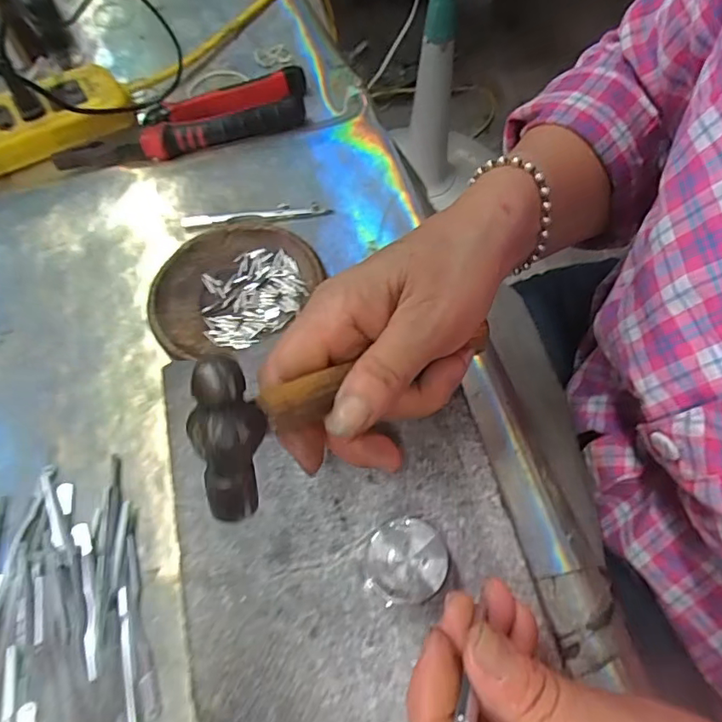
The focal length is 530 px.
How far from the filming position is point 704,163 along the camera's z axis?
8.73 inches

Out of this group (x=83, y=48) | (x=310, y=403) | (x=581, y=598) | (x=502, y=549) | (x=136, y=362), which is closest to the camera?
(x=310, y=403)

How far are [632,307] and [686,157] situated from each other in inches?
2.66

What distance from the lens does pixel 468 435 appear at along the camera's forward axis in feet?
0.885

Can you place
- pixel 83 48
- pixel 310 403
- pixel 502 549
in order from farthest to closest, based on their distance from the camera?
1. pixel 83 48
2. pixel 502 549
3. pixel 310 403

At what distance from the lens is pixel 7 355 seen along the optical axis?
353mm

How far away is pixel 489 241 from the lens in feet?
0.742

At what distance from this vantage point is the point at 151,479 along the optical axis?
0.315 m

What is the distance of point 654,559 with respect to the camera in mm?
322

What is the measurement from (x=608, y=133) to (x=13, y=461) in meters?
0.387

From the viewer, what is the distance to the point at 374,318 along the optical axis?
0.219 meters

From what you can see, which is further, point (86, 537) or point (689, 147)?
point (86, 537)

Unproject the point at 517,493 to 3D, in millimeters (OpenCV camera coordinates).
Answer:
(91, 77, 309)

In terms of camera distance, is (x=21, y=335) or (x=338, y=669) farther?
(x=21, y=335)

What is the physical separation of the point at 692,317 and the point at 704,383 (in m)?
0.028

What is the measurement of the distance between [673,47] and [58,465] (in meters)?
0.405

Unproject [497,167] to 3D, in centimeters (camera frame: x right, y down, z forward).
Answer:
(6.8, -9.6, 26.6)

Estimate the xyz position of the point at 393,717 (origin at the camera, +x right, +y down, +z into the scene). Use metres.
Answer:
(0.013, 0.145, 0.214)

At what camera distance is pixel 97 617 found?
10.69 inches

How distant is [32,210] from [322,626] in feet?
1.203

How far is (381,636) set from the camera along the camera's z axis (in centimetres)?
22.8

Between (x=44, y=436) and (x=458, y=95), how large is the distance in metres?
1.152

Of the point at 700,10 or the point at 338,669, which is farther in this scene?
the point at 700,10
